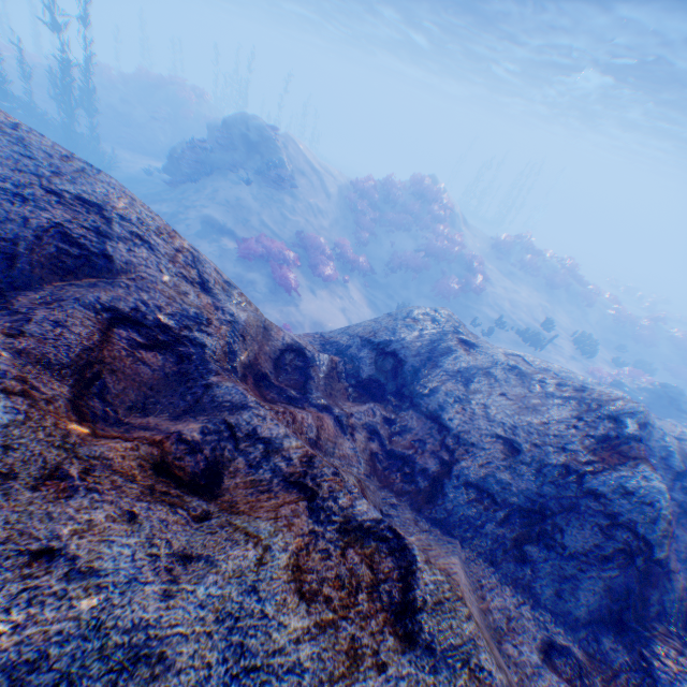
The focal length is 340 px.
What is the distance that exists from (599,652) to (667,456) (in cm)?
409

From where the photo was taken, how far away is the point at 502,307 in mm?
18422

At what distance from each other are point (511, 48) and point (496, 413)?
2812 cm

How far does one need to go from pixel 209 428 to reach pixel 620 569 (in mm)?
4182

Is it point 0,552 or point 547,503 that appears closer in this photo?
point 0,552

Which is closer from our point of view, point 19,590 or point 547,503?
point 19,590

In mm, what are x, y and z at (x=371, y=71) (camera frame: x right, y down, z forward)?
(4795, -45873, 57906)

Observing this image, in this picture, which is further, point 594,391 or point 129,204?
point 594,391

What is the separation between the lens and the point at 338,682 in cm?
167

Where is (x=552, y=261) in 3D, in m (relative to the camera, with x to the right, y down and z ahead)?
(13.93, -5.48, 22.92)

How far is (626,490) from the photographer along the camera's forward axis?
3.74 meters

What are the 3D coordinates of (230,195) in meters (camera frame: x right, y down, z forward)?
(-5.01, -6.53, 15.20)

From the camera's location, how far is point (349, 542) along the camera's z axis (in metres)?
2.40

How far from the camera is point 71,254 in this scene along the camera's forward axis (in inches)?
119

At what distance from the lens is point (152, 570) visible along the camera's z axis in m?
1.64

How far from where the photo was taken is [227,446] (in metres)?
2.78

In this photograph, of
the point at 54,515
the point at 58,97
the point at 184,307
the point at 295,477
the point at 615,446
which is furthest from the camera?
the point at 58,97

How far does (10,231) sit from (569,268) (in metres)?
26.6

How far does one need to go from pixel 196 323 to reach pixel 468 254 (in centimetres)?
1833

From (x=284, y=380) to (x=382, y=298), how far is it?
1314 cm

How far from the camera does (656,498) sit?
356cm

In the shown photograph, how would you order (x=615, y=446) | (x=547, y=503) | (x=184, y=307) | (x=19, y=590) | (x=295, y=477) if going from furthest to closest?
(x=615, y=446) → (x=547, y=503) → (x=184, y=307) → (x=295, y=477) → (x=19, y=590)

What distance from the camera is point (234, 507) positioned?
2328 millimetres
